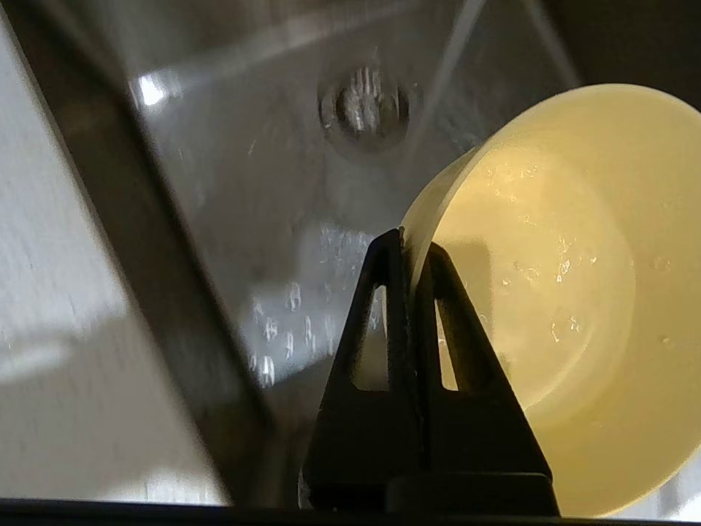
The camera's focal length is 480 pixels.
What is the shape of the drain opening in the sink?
The drain opening is round.

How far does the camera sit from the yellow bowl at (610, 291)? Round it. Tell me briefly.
0.17 m, roughly.

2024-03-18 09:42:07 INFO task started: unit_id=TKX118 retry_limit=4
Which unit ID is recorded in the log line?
The unit ID is TKX118.

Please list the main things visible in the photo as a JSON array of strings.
["yellow bowl", "metal sink", "sink drain", "black gripper fingers", "countertop"]

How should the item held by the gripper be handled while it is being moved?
It should be gripped firmly by the rim and kept steady, as its surface appears wet and may be slippery.

